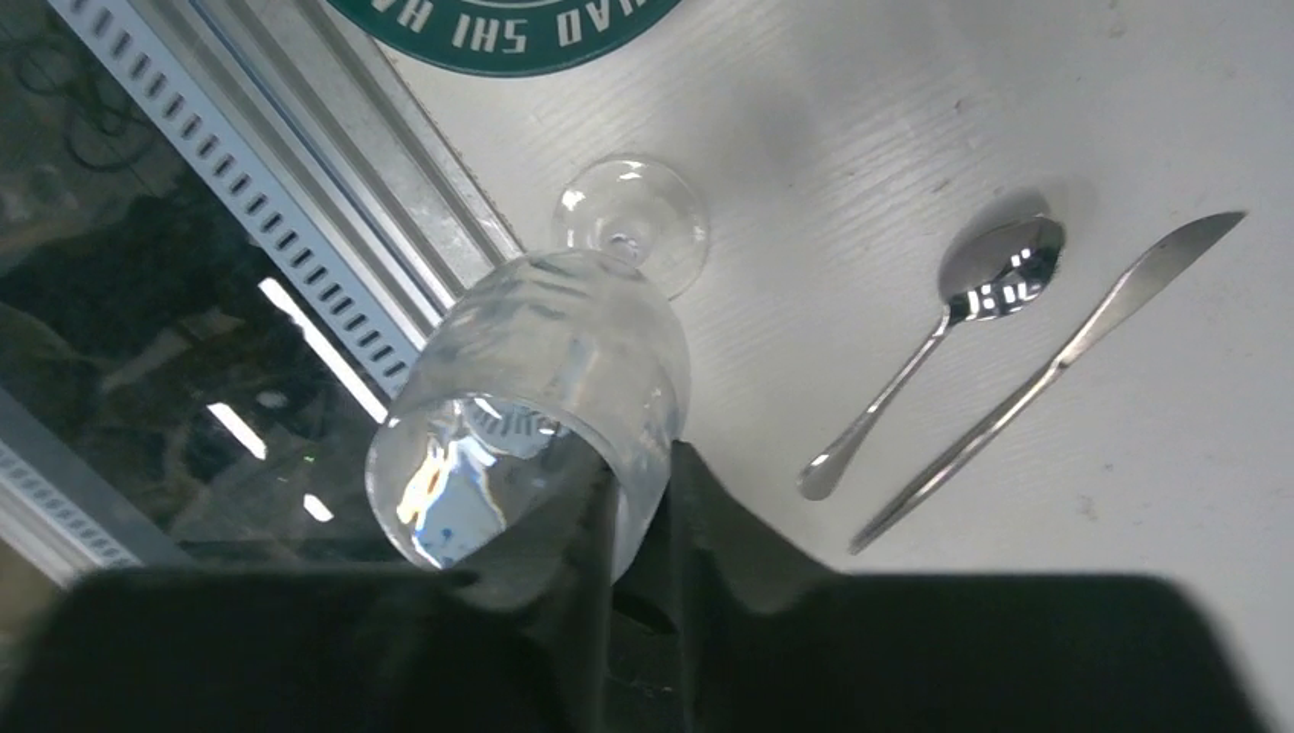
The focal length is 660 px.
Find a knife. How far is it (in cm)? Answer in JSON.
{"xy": [1166, 260], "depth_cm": 24.5}
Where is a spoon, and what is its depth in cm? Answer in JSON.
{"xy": [995, 274], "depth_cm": 24.6}
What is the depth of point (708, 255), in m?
0.289
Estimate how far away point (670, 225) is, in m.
0.286
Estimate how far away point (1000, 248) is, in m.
0.241
